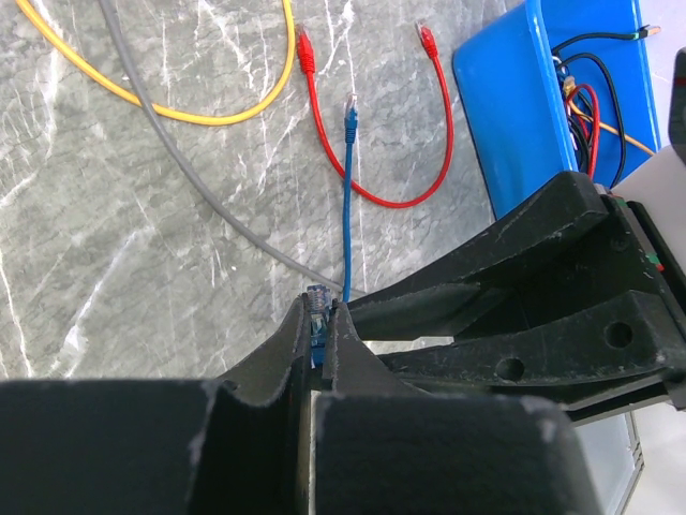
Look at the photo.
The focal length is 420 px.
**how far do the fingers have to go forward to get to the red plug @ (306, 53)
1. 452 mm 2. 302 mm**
2.

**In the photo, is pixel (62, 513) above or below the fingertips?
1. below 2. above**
1.

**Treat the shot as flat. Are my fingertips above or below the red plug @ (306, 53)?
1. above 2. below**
2.

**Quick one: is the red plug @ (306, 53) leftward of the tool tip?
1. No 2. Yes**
2.

